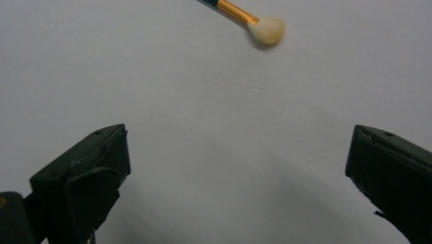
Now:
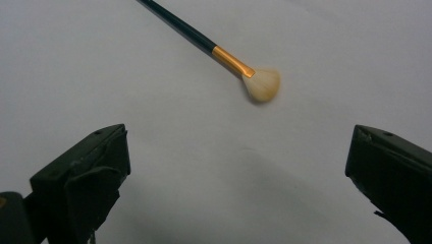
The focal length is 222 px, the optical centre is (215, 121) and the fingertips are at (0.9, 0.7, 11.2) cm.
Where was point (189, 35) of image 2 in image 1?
out of view
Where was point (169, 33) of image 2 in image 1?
out of view
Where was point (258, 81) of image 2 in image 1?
[263, 27]
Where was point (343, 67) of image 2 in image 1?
[346, 16]
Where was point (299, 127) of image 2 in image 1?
[305, 68]
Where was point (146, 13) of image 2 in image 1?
out of view
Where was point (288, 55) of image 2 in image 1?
[291, 7]
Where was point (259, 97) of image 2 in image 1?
[265, 40]
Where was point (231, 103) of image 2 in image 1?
[237, 49]
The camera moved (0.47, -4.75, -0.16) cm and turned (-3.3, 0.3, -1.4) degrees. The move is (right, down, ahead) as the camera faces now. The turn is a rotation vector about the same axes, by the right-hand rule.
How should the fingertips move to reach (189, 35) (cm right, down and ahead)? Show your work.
In image 1: out of view, so can't triangulate
Estimated depth ≈ 17.3 cm
Right of the camera = (x − centre x) × depth / focal length = (189 − 215) × 17.3 / 222 = -2.0 cm
Down from the camera = (y − centre y) × depth / focal length = (35 − 121) × 17.3 / 222 = -6.7 cm
Offset = (right, down, depth) − fingertips = (-2.0, -6.7, 17.3) − (0.9, 0.7, 11.2) = (-2.9, -7.4, 6.1) cm
Between the fingers? no
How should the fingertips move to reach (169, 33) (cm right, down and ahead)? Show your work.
In image 1: out of view, so can't triangulate
Estimated depth ≈ 17.8 cm
Right of the camera = (x − centre x) × depth / focal length = (169 − 215) × 17.8 / 222 = -3.7 cm
Down from the camera = (y − centre y) × depth / focal length = (33 − 121) × 17.8 / 222 = -7.1 cm
Offset = (right, down, depth) − fingertips = (-3.7, -7.1, 17.8) − (0.9, 0.7, 11.2) = (-4.6, -7.8, 6.6) cm
Between the fingers? no
